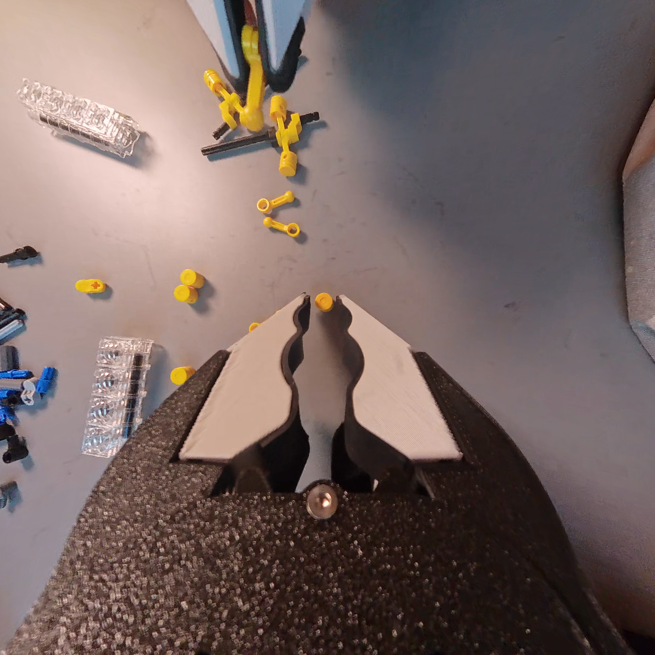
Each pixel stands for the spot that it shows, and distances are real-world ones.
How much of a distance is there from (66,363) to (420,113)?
0.27 meters

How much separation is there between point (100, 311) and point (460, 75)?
0.859 feet

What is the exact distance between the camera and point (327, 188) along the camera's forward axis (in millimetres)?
165

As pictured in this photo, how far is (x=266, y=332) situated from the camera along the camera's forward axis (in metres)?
0.11

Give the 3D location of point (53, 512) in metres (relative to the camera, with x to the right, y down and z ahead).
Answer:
(-0.170, 0.114, 0.170)

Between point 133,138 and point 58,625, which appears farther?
point 133,138

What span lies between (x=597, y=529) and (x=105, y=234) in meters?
0.33

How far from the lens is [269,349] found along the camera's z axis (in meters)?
0.10

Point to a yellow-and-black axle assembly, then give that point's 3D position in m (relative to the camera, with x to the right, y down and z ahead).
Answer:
(283, 133), at (-0.026, -0.115, 0.162)

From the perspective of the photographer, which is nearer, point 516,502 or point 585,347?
point 516,502

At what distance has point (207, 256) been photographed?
0.17 meters

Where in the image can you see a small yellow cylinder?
(323, 302)

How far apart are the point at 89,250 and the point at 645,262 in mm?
310

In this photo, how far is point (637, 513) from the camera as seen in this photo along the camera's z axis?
13.9cm

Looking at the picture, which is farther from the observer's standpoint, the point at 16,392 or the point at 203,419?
the point at 16,392

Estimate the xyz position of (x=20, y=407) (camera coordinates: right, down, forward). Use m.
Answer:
(-0.196, 0.051, 0.176)

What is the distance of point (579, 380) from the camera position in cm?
14.5

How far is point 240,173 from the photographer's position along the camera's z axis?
17.1 centimetres

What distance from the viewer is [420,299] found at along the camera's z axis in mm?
156
